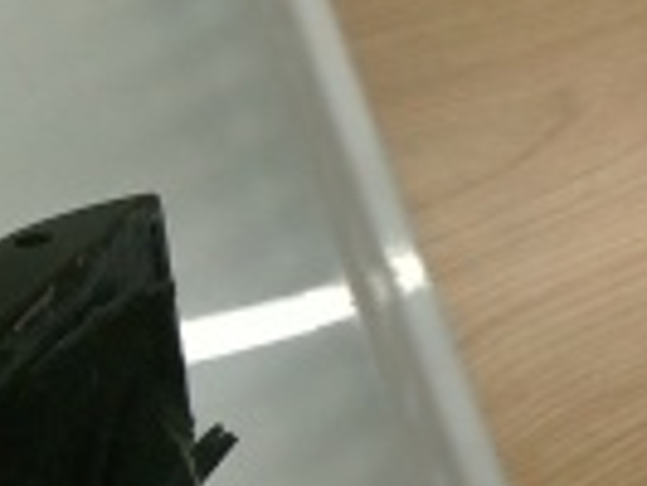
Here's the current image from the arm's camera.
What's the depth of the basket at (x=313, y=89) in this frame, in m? about 0.171 m
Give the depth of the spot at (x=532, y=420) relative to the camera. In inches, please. about 8.7 in
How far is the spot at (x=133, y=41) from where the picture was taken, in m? about 0.251 m
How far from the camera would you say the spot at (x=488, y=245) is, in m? about 0.232 m
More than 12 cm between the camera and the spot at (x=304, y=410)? yes
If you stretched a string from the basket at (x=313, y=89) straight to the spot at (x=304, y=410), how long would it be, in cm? about 8.1 cm
